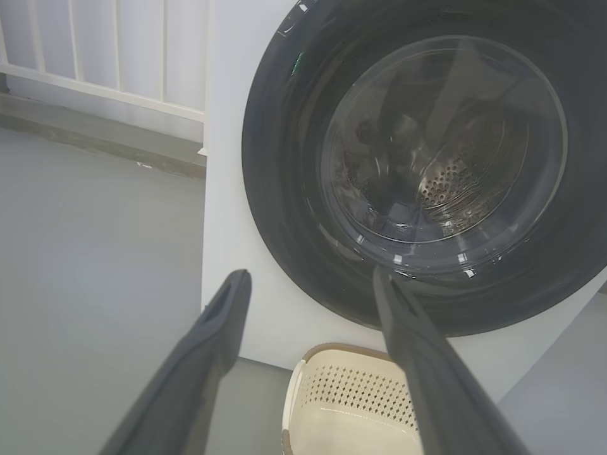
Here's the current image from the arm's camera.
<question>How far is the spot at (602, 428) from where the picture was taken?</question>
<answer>Measured from the camera, the spot at (602, 428) is 602 mm away.</answer>
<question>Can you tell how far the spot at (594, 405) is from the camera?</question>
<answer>In camera coordinates, the spot at (594, 405) has a depth of 654 mm.</answer>
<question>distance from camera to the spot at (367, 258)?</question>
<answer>The distance from the camera to the spot at (367, 258) comes out to 434 mm.</answer>
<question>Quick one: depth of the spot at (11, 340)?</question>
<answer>Looking through the camera, the spot at (11, 340) is about 569 mm away.</answer>
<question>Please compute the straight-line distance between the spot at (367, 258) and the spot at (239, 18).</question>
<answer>Straight-line distance, the spot at (367, 258) to the spot at (239, 18): 331 mm.</answer>
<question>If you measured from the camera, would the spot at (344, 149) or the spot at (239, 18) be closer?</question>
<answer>Between the spot at (344, 149) and the spot at (239, 18), the one more in the foreground is the spot at (239, 18).</answer>
